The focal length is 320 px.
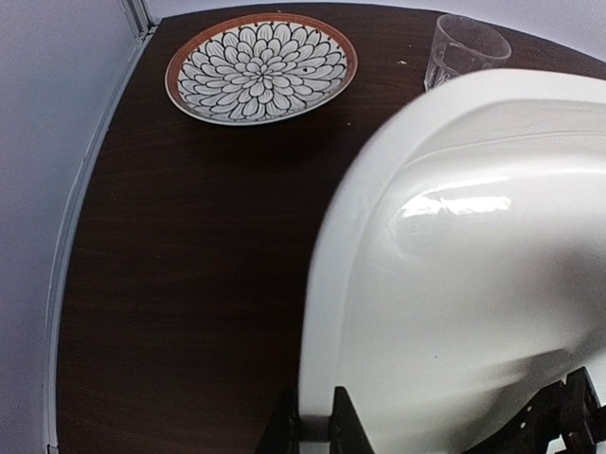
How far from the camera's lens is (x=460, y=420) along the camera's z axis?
17.4 centimetres

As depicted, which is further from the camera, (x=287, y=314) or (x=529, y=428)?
(x=287, y=314)

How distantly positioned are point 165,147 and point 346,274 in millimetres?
292

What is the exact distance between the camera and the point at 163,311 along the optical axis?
230 mm

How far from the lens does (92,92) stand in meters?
0.316

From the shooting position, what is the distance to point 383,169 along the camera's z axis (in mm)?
67

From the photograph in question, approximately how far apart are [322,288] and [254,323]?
0.171 m

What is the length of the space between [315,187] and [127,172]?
0.633ft

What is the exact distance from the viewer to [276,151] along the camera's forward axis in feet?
0.955

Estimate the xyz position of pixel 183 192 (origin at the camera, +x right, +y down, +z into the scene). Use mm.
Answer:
(-117, -40, 273)

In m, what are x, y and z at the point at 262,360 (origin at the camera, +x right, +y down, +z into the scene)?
(-0.035, 0.090, 0.217)

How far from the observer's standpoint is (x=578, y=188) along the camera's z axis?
5.28 inches

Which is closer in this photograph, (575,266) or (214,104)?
(575,266)

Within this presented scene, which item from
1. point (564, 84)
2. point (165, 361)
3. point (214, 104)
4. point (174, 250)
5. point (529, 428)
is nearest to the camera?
point (564, 84)

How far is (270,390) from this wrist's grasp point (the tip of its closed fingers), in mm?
133

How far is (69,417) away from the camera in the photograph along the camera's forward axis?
0.187 m

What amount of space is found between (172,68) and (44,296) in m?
0.273

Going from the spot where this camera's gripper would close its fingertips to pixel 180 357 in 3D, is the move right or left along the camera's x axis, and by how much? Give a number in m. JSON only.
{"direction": "left", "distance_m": 0.100}

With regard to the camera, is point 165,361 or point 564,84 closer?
point 564,84

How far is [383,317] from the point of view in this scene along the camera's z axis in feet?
0.496

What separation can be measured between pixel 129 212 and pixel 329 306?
26.3 centimetres

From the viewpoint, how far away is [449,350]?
161mm

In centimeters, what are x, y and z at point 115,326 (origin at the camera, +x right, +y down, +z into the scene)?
(-16.2, 7.5, 22.3)

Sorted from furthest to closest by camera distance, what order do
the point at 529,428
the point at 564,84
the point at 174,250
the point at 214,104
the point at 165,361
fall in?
1. the point at 214,104
2. the point at 174,250
3. the point at 165,361
4. the point at 529,428
5. the point at 564,84

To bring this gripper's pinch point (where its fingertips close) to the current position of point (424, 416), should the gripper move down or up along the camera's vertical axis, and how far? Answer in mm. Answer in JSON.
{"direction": "down", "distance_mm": 60}

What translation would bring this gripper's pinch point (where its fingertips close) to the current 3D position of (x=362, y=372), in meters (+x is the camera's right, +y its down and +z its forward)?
(0.026, 0.018, 0.063)

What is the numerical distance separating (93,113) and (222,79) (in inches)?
6.96
